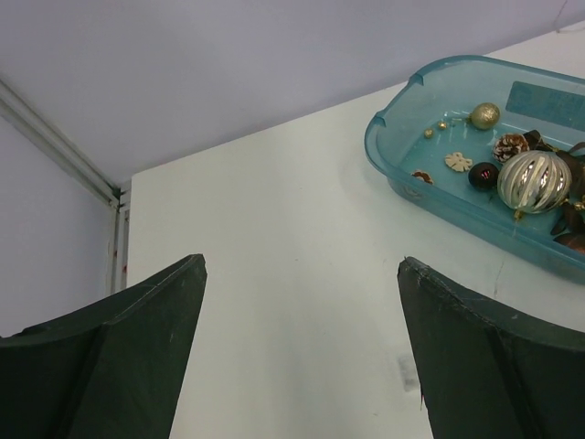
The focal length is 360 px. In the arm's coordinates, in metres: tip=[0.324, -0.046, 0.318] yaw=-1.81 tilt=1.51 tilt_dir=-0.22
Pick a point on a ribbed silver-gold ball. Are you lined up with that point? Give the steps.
Ribbed silver-gold ball: pixel (535, 181)
Spot straight below the gripper: (361, 398)
Error right in the picture ≈ 0.222 m
Error up in the picture ≈ 0.204 m
Picture right, in the arm's axes = (cos(yaw), sin(yaw)) = (cos(-1.81), sin(-1.81)) = (-0.237, -0.972)
Picture up, in the arm's axes = (-sin(yaw), cos(yaw)) = (0.972, -0.237)
Move = error right * picture right + error up * picture up = 0.222 * (-0.237, -0.972) + 0.204 * (0.972, -0.237) = (0.146, -0.264) m
Target = tip + move = (0.324, -0.046) + (0.146, -0.264) = (0.470, -0.310) m
Length of the move = sqrt(0.146^2 + (-0.264)^2) = 0.302 m
Lined up (within 0.02 m)? 0.302 >= 0.02, so no
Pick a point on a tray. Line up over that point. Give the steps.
Tray: pixel (384, 151)
Spot straight below the gripper: (361, 398)
Error right in the picture ≈ 0.064 m
Error up in the picture ≈ 0.298 m
Picture right, in the arm's axes = (cos(yaw), sin(yaw)) = (cos(-1.81), sin(-1.81)) = (-0.237, -0.972)
Picture up, in the arm's axes = (-sin(yaw), cos(yaw)) = (0.972, -0.237)
Move = error right * picture right + error up * picture up = 0.064 * (-0.237, -0.972) + 0.298 * (0.972, -0.237) = (0.274, -0.133) m
Target = tip + move = (0.324, -0.046) + (0.274, -0.133) = (0.598, -0.179) m
Length of the move = sqrt(0.274^2 + (-0.133)^2) = 0.305 m
Lined up before moving (within 0.02 m)? 0.305 >= 0.02, so no
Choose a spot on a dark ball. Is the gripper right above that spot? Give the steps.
Dark ball: pixel (483, 175)
Spot straight below the gripper: (361, 398)
Error right in the picture ≈ 0.186 m
Error up in the picture ≈ 0.251 m
Picture right, in the arm's axes = (cos(yaw), sin(yaw)) = (cos(-1.81), sin(-1.81)) = (-0.237, -0.972)
Picture up, in the arm's axes = (-sin(yaw), cos(yaw)) = (0.972, -0.237)
Move = error right * picture right + error up * picture up = 0.186 * (-0.237, -0.972) + 0.251 * (0.972, -0.237) = (0.200, -0.240) m
Target = tip + move = (0.324, -0.046) + (0.200, -0.240) = (0.524, -0.286) m
Length of the move = sqrt(0.200^2 + (-0.240)^2) = 0.312 m
Lined up (within 0.02 m)? 0.312 >= 0.02, so no
